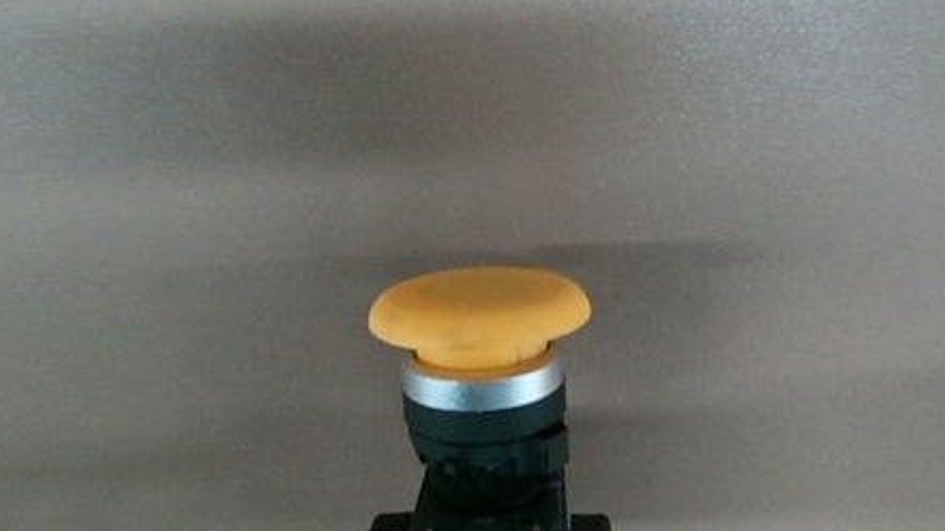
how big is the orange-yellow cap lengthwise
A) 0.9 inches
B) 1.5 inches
B
